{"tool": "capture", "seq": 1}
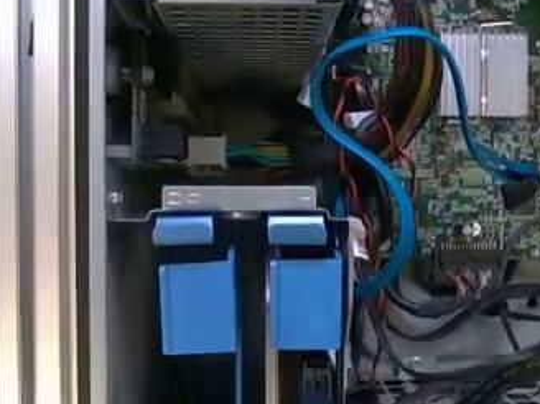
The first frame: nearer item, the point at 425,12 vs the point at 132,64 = the point at 132,64
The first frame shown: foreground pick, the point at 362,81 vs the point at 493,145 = the point at 362,81
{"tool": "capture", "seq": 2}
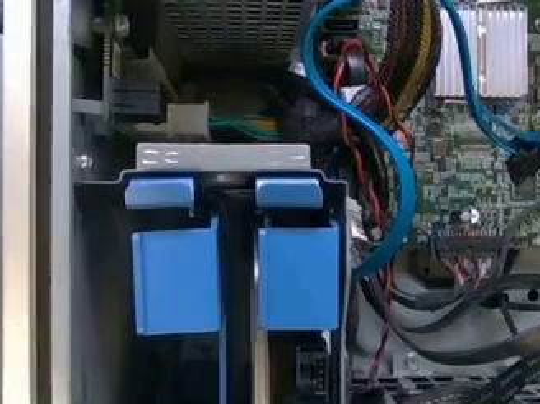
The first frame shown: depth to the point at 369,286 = 24.2 centimeters
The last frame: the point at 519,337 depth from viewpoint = 31.1 centimeters
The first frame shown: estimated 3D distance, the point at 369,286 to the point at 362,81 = 9.3 centimeters
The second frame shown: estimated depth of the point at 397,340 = 31.5 centimeters
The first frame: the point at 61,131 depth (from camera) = 33.7 centimeters
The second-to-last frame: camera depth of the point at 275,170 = 26.7 centimeters
